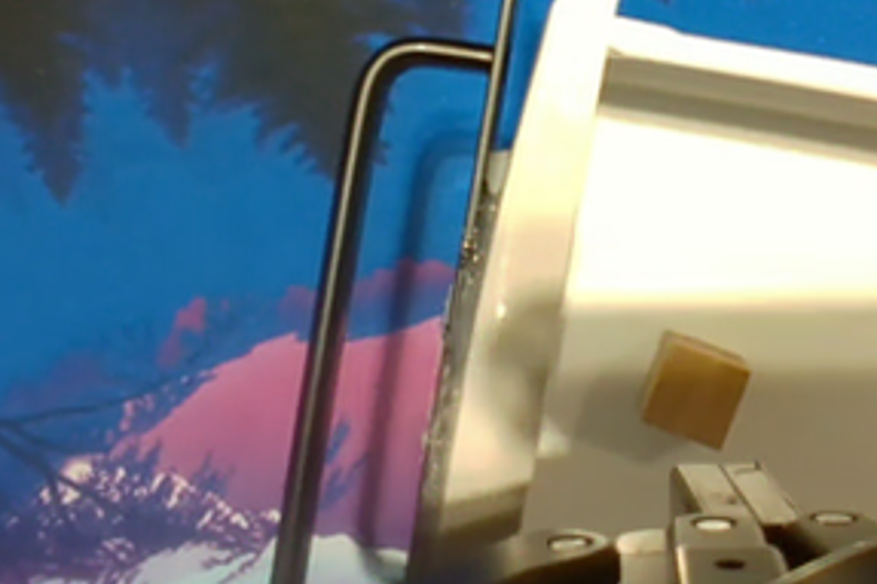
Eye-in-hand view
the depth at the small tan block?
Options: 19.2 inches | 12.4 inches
12.4 inches
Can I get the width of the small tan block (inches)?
0.8 inches.
